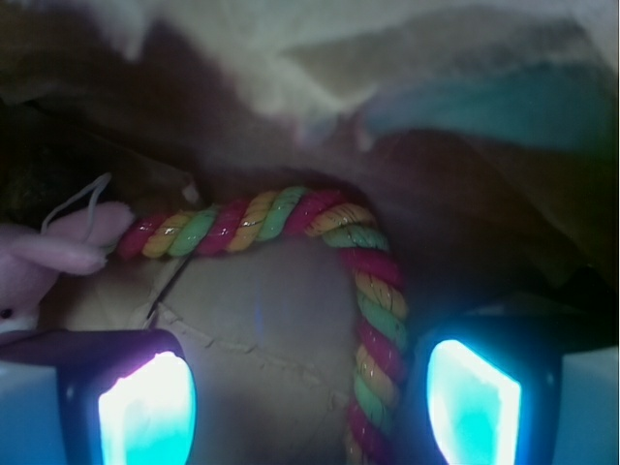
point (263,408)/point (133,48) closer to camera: Point (133,48)
